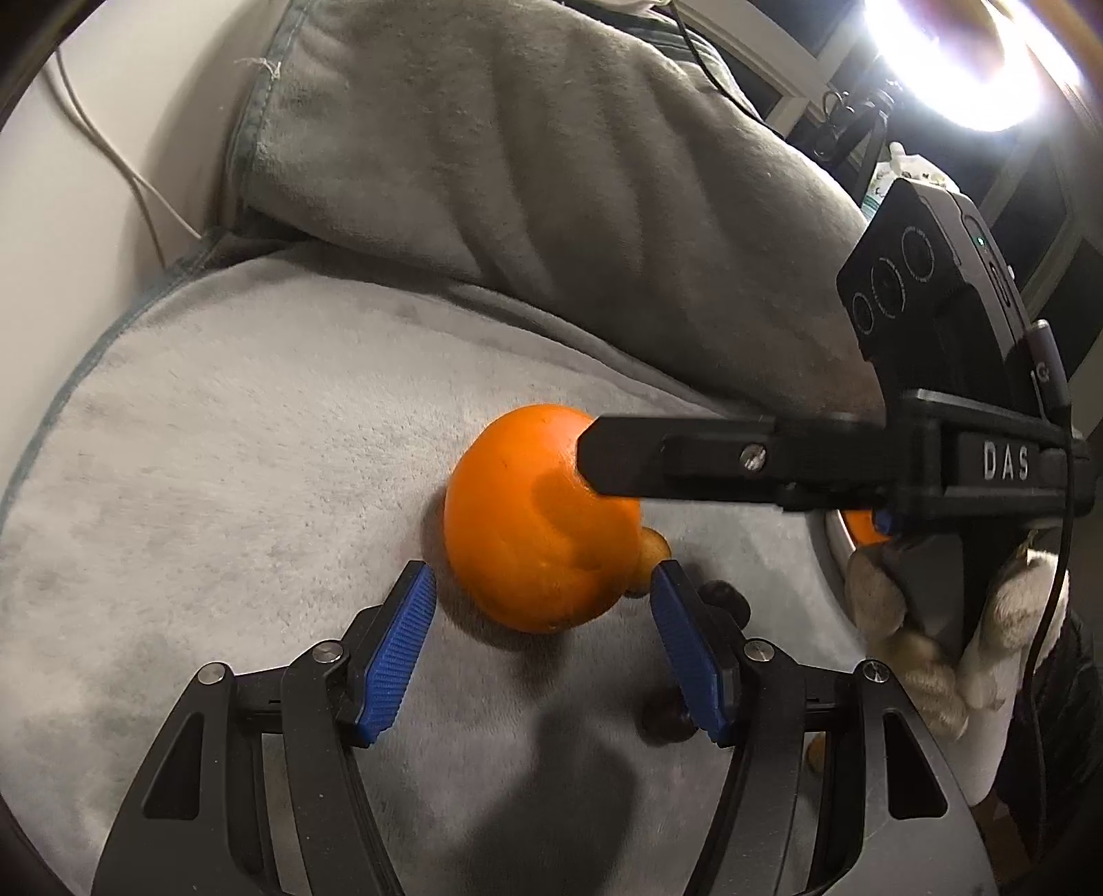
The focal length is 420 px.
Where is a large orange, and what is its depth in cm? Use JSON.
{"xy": [545, 552], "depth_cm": 10.7}
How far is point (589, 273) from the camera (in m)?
0.23
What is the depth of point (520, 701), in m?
0.12
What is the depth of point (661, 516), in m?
0.20
